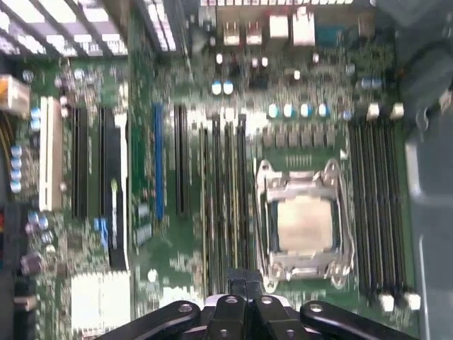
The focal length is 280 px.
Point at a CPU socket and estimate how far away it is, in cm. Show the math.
Position in the image: (304, 240)
Endpoints: (299, 171), (307, 278)
Apparent span = √((307 − 299)² + (278 − 171)²) = 107 px
True span ≈ 8.4 cm
Depth = focal length × true span ÷ apparent span = 280 × 8.4 ÷ 107 = 22.0 cm
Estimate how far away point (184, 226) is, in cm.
22.5
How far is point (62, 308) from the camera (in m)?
0.217
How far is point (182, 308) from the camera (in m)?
0.105
